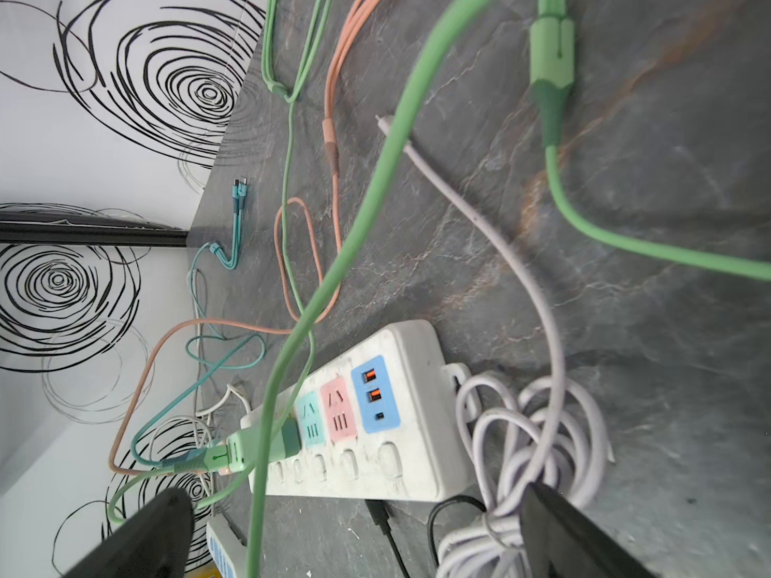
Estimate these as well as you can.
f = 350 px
The white power strip @ 381,447 is located 9 cm from the end effector's fingertips.
